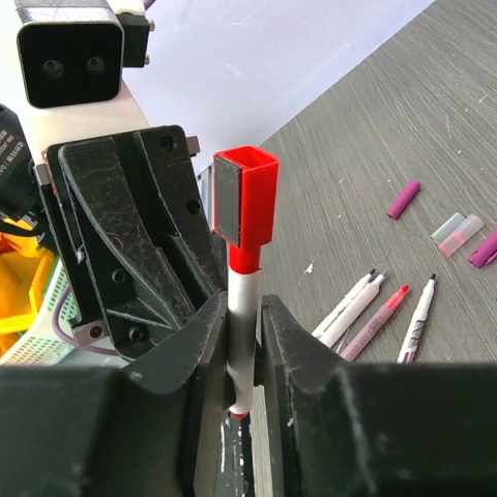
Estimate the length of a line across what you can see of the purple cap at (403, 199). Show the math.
Real size ≈ 4.2 cm
Edge pixels: (391, 216), (417, 181)
Size in pixels = √((417 − 391)² + (216 − 181)²) = 44 px
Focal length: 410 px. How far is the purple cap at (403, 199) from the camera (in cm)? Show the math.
Distance = focal length × real size / size in pixels = 410 × 4.2 / 44 = 39.1 cm
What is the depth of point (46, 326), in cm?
69.6
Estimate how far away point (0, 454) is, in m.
0.030
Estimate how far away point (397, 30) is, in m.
0.594
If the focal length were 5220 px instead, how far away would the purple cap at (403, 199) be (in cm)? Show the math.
Distance = focal length × real size / size in pixels = 5220 × 4.2 / 44 = 498.3 cm
